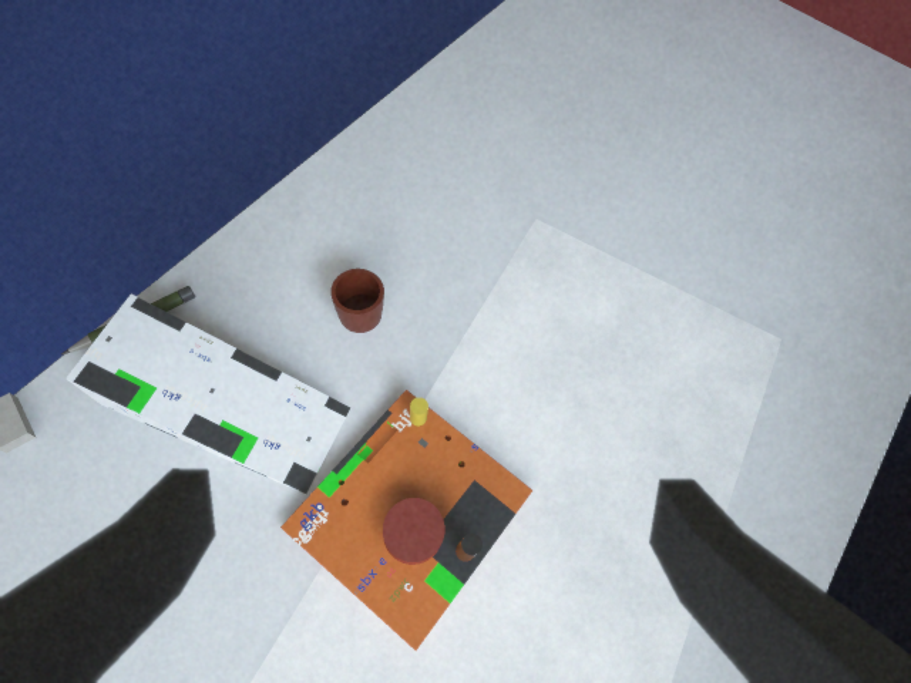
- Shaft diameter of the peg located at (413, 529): 4 centimeters
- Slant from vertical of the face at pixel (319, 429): 73 deg
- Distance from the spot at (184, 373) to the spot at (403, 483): 17 centimeters
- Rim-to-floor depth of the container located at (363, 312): 3 centimeters
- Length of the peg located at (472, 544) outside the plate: 4 centimeters
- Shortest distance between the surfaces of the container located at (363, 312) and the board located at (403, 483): 6 centimeters
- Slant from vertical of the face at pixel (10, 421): 90 deg
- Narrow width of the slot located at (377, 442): 1 centimeter
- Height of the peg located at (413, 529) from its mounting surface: 2 centimeters
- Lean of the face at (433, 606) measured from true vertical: 90 deg
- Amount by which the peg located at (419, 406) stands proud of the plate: 3 centimeters
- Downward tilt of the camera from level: 64 deg
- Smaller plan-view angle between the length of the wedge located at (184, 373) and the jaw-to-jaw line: 21 deg
